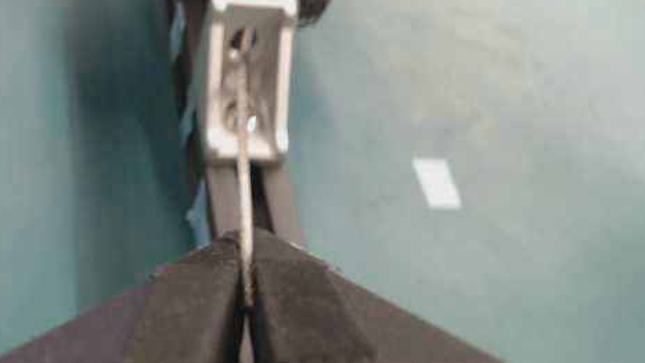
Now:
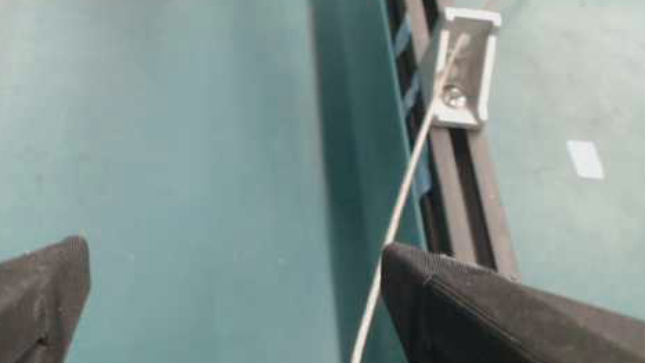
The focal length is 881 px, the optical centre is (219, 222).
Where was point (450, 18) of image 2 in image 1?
[221, 7]
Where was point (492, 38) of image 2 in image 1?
[286, 32]
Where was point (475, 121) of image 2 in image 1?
[272, 152]
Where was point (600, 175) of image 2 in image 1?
[456, 202]
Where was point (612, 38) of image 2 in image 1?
[464, 21]
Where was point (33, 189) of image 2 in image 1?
out of view
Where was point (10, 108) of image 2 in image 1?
out of view
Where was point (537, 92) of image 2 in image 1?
[373, 96]
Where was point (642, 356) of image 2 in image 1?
on the gripper
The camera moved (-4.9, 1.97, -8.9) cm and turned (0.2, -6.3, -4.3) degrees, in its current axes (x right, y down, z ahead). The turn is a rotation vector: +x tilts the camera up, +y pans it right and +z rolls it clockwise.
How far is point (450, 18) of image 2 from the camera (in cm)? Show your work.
Match in image 1: (221, 7)
Lens distortion: small
With the camera's turn undone = (221, 7) rotated by (-0.2, 6.3, 4.3) degrees = (334, 13)
Disparity in x = 334 - 450 = -116 px
Pixels from centre = 334 - 219 = 115 px
Depth = (focal length * move right - pixels from centre * move ahead) / disparity = (881 * (-4.9) - 115 * (-8.9)) / (-116) = (-4316.9 - (-1023.5)) / (-116) = -3293.4 / (-116) = 28.4 cm
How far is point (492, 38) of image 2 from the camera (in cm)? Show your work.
Match in image 1: (286, 32)
Lens distortion: small
With the camera's turn undone = (286, 32) rotated by (-0.2, 6.3, 4.3) degrees = (399, 42)
Disparity in x = 399 - 492 = -93 px
Pixels from centre = 399 - 219 = 180 px
Depth = (focal length * move right - pixels from centre * move ahead) / disparity = (881 * (-4.9) - 180 * (-8.9)) / (-93) = (-4316.9 - (-1602)) / (-93) = -2714.9 / (-93) = 29.2 cm
